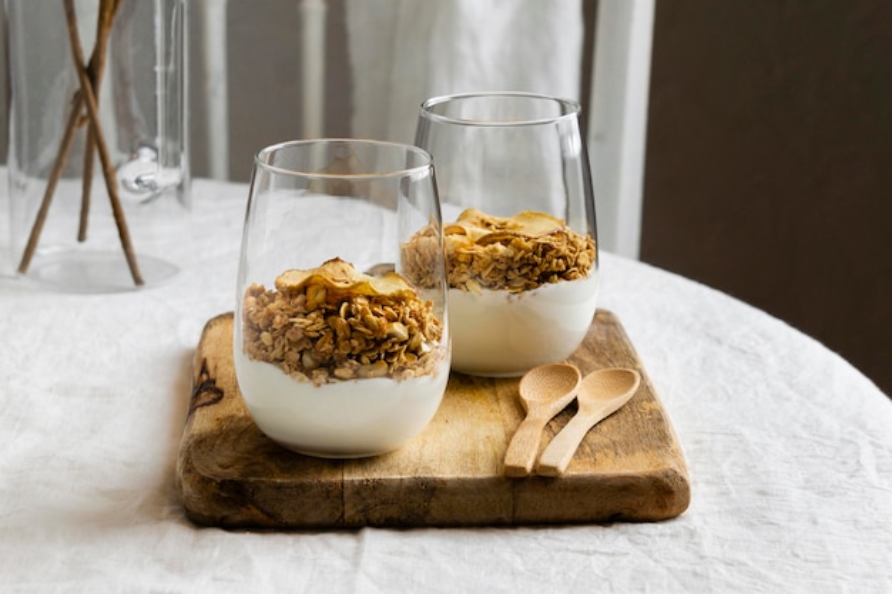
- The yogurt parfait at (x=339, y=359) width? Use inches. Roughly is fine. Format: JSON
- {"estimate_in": 3}
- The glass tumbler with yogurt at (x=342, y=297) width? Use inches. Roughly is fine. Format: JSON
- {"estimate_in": 3}
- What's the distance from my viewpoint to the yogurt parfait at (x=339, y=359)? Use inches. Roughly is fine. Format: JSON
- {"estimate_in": 29}
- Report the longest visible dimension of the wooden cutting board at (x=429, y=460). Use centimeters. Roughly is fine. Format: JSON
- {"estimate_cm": 20}
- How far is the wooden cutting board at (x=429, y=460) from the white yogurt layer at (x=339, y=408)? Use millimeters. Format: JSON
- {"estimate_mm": 46}
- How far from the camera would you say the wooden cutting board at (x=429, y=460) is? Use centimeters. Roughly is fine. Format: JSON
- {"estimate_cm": 75}
